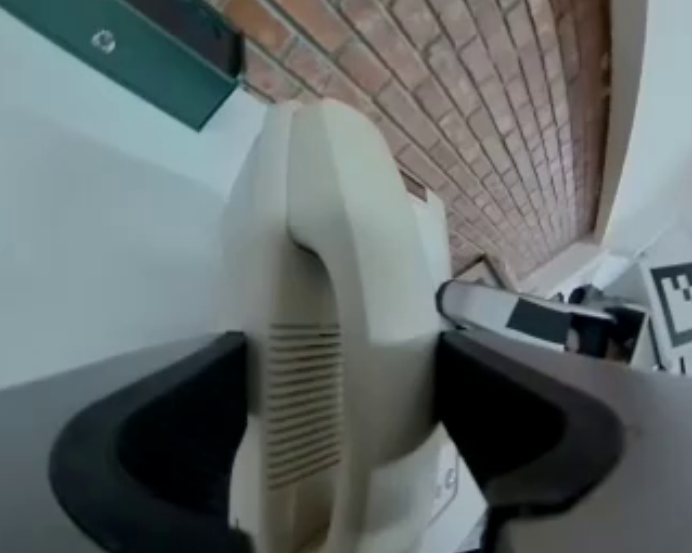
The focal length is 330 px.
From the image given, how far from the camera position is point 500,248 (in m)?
1.604

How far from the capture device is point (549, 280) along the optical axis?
2526 millimetres

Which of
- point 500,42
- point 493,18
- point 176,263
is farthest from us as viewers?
point 500,42

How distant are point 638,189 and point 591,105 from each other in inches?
39.99

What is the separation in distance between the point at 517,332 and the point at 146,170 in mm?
286

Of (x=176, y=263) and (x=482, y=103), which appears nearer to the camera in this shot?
(x=176, y=263)

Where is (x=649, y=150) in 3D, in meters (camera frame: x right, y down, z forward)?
(1.263, -0.421, 0.998)

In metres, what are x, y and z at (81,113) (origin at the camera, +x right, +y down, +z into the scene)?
(-0.207, -0.111, 0.189)

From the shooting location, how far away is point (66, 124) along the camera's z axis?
0.581ft

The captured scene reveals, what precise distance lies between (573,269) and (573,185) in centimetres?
139.6

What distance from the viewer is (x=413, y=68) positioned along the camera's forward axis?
1.632 ft

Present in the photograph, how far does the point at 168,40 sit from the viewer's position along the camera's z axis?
0.206 m

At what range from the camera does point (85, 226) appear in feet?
0.577

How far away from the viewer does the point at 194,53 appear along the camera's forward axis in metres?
0.225

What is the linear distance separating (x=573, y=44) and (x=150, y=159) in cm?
90.1

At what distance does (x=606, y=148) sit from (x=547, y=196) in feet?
1.065

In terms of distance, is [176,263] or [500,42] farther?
[500,42]

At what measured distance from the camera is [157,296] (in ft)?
0.671

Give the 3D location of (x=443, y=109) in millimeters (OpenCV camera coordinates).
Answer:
(214, -347, 618)

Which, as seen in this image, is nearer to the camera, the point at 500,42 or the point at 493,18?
the point at 493,18

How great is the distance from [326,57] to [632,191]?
1.814 meters

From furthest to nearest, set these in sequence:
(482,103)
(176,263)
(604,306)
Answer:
(482,103), (176,263), (604,306)

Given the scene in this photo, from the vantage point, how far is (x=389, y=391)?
0.084 m
